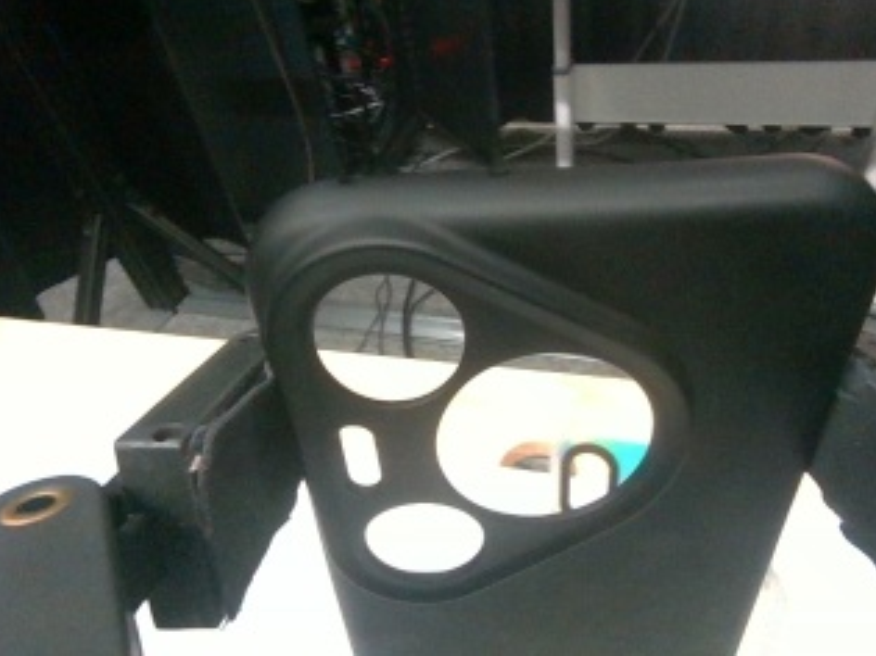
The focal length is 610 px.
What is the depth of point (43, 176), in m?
1.30
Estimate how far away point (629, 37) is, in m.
1.63
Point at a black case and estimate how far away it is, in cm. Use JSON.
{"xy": [682, 271], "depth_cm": 7.2}
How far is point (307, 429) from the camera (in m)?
0.08
